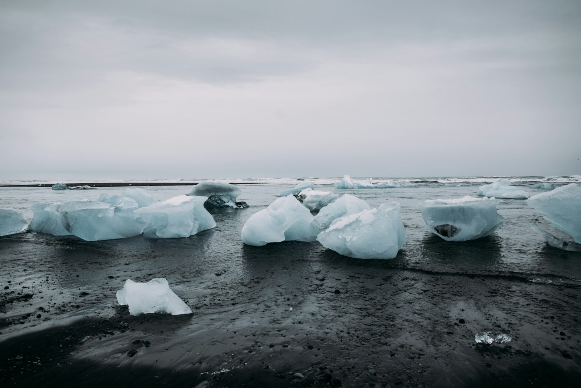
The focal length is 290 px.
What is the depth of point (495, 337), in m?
1.799
